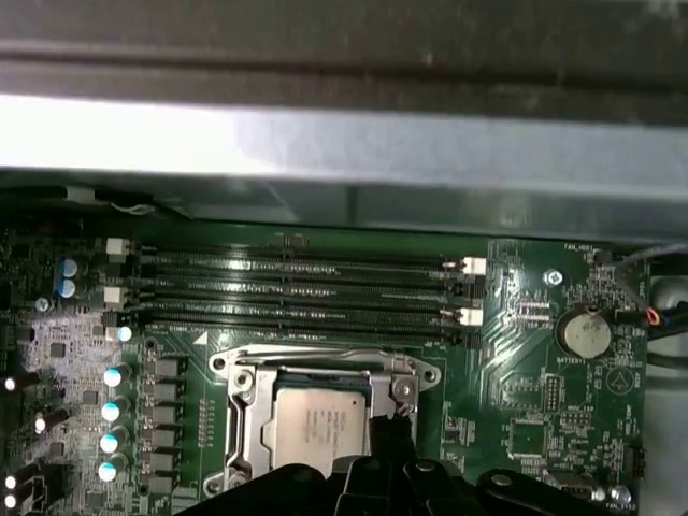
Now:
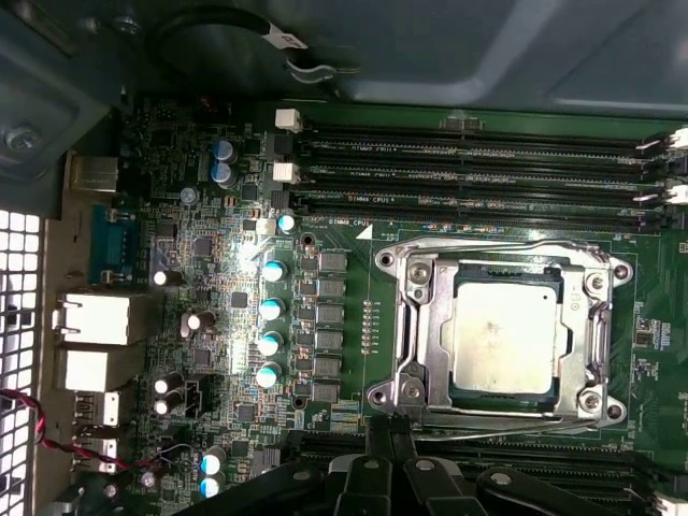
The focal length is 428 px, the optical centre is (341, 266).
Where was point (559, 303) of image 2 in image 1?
[368, 407]
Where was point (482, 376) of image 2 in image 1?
hidden
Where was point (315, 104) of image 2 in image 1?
[157, 222]
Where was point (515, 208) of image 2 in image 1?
[335, 317]
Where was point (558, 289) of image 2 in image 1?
[368, 394]
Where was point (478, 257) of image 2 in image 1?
[298, 364]
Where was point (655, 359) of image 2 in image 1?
[461, 453]
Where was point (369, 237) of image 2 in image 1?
[205, 342]
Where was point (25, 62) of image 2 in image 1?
out of view
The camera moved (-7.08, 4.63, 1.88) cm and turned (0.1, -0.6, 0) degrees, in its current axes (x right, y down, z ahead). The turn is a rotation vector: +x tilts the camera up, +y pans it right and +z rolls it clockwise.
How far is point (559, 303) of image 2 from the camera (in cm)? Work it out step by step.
Same point in image 1: (368, 407)
Lens distortion: small
Without the rotation = (368, 407) rotated by (-0.1, 0.6, 0) degrees = (373, 408)
Shift in x = 373 - 559 = -186 px
Pixels from centre = 373 - 341 = 32 px
Depth = (focal length * move right - pixels from centre * move ahead) / shift = (428 * (-7.08) - 32 * 1.88) / (-186) = (-3030.24 - 60.16) / (-186) = -3090.4 / (-186) = 16.6 cm
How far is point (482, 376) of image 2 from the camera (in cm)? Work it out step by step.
Same point in image 1: hidden, so can't triangulate
Depth by eye: about 16.4 cm
